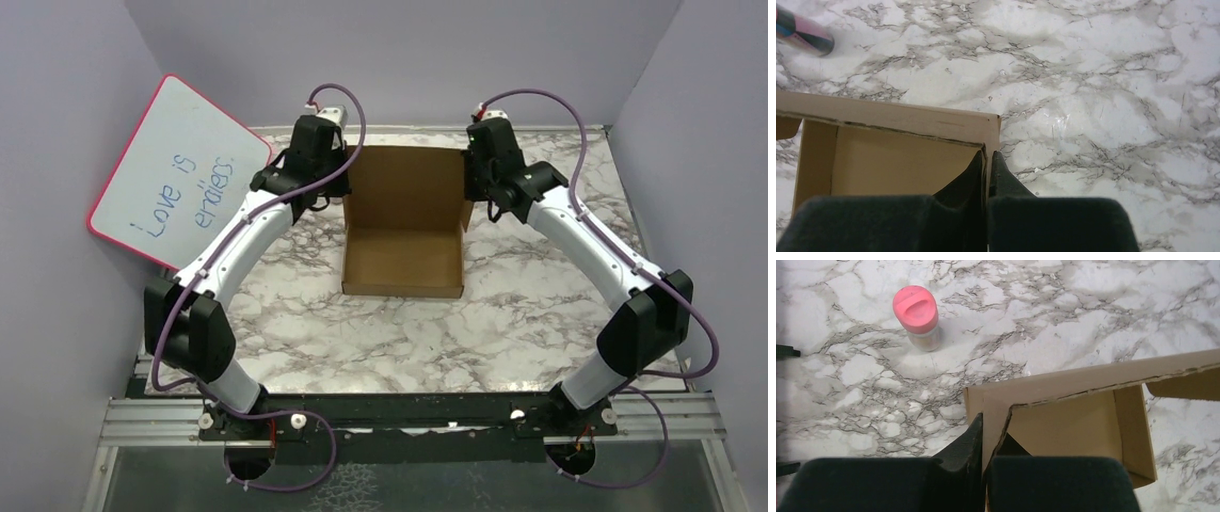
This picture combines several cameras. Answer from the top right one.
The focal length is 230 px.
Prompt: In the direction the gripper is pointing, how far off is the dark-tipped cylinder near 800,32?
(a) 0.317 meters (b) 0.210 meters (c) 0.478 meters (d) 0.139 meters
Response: (b) 0.210 meters

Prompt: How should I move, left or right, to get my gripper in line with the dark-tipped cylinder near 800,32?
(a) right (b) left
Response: (b) left

